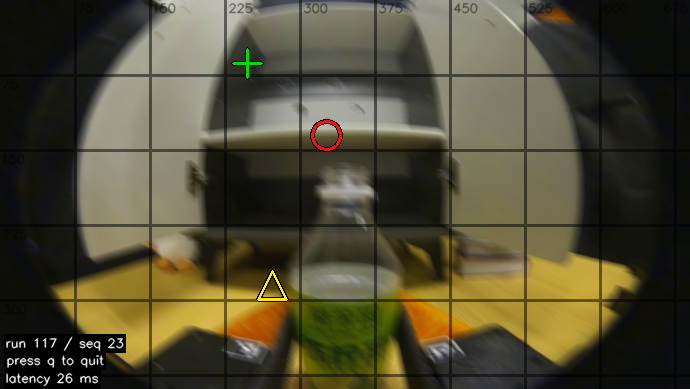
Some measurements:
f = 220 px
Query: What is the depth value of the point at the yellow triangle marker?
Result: 43.5 centimeters
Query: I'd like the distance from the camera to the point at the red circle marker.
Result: 37.7 centimeters
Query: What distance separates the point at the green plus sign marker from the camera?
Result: 47.3 centimeters
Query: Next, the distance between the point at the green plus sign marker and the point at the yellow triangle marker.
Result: 68.2 centimeters
